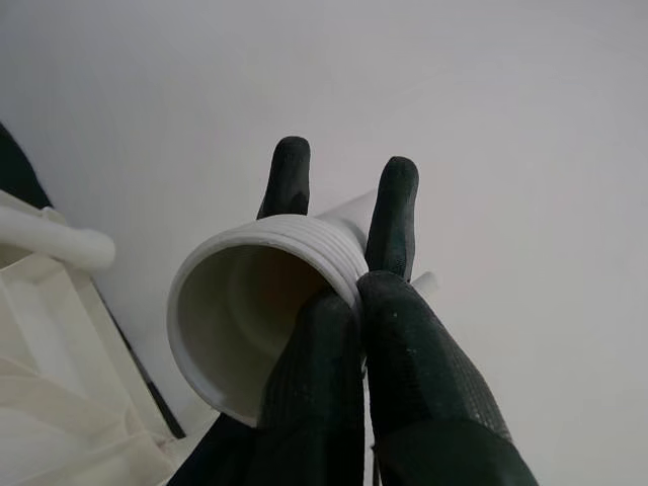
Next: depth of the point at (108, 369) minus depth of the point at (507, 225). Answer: -12.3 centimeters
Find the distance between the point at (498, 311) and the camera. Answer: 57.1 centimeters
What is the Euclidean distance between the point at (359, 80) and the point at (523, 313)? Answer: 40.2 centimeters
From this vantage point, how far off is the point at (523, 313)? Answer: 57.4 centimeters
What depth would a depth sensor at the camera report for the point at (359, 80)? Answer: 59.6 centimeters
